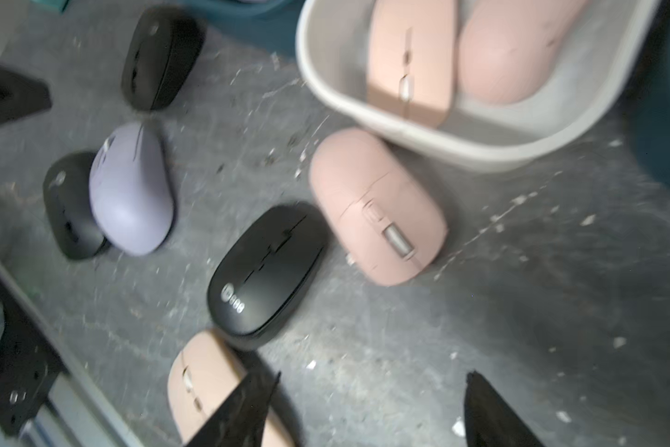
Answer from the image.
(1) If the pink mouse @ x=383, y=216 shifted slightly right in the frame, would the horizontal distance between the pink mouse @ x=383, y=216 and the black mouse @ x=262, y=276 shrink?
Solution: no
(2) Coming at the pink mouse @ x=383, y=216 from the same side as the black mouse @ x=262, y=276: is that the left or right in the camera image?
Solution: left
